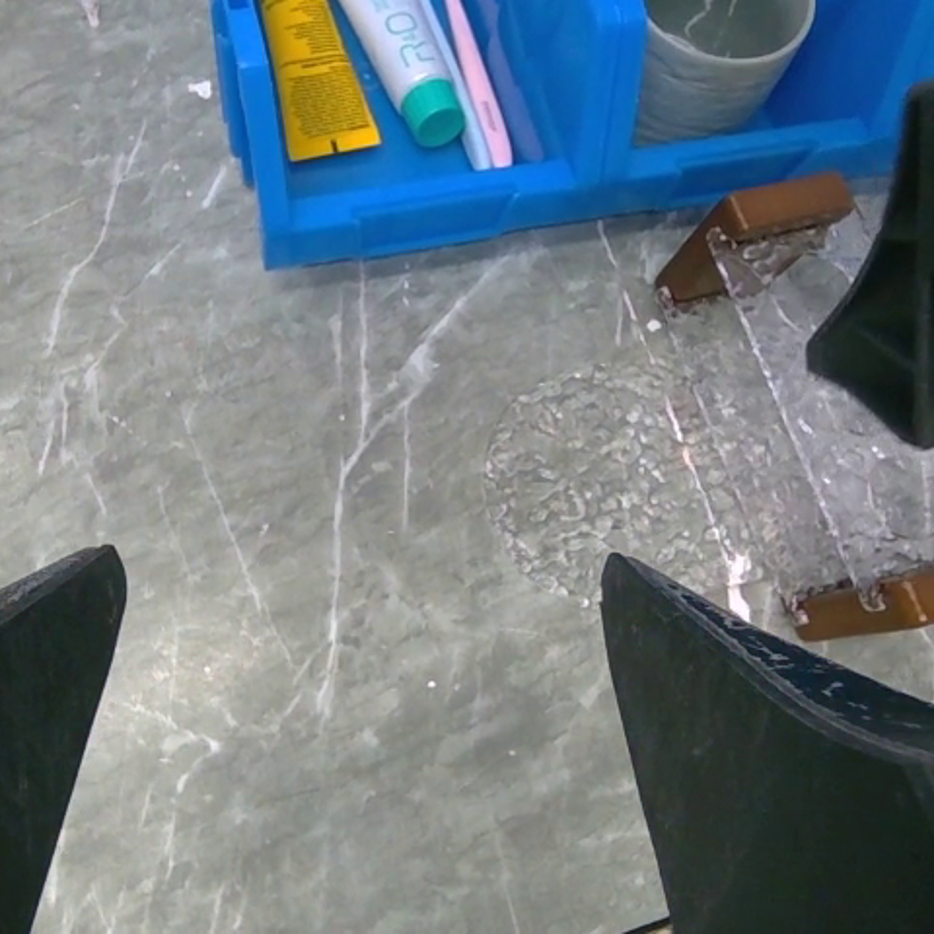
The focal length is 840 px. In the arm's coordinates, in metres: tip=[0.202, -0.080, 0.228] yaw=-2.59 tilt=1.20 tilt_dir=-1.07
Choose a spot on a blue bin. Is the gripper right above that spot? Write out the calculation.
Blue bin: pixel (392, 199)
Spot straight below the gripper: (310, 671)
Error right in the image: about 0.025 m
Error up in the image: about 0.199 m
Image right, in the arm's axes = (cos(yaw), sin(yaw)) = (cos(-2.59), sin(-2.59)) = (-0.852, -0.524)
Image up, in the arm's axes = (-sin(yaw), cos(yaw)) = (0.524, -0.852)
Move = error right * image right + error up * image up = 0.025 * (-0.852, -0.524) + 0.199 * (0.524, -0.852) = (0.083, -0.183) m
Target = tip + move = (0.202, -0.080) + (0.083, -0.183) = (0.285, -0.263) m
Length of the move = sqrt(0.083^2 + (-0.183)^2) = 0.201 m
Lined up (within 0.02 m)? 0.201 >= 0.02, so no
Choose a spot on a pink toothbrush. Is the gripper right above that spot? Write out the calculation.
Pink toothbrush: pixel (483, 102)
Spot straight below the gripper: (310, 671)
Error right in the image: about 0.075 m
Error up in the image: about 0.282 m
Image right, in the arm's axes = (cos(yaw), sin(yaw)) = (cos(-2.59), sin(-2.59)) = (-0.852, -0.524)
Image up, in the arm's axes = (-sin(yaw), cos(yaw)) = (0.524, -0.852)
Move = error right * image right + error up * image up = 0.075 * (-0.852, -0.524) + 0.282 * (0.524, -0.852) = (0.084, -0.280) m
Target = tip + move = (0.202, -0.080) + (0.084, -0.280) = (0.286, -0.360) m
Length of the move = sqrt(0.084^2 + (-0.280)^2) = 0.292 m
Lined up (within 0.02 m)? 0.292 >= 0.02, so no
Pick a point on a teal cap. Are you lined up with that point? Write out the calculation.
Teal cap: pixel (432, 111)
Spot straight below the gripper: (310, 671)
Error right in the image: about 0.045 m
Error up in the image: about 0.261 m
Image right, in the arm's axes = (cos(yaw), sin(yaw)) = (cos(-2.59), sin(-2.59)) = (-0.852, -0.524)
Image up, in the arm's axes = (-sin(yaw), cos(yaw)) = (0.524, -0.852)
Move = error right * image right + error up * image up = 0.045 * (-0.852, -0.524) + 0.261 * (0.524, -0.852) = (0.098, -0.246) m
Target = tip + move = (0.202, -0.080) + (0.098, -0.246) = (0.300, -0.326) m
Length of the move = sqrt(0.098^2 + (-0.246)^2) = 0.265 m
Lined up (within 0.02 m)? 0.265 >= 0.02, so no
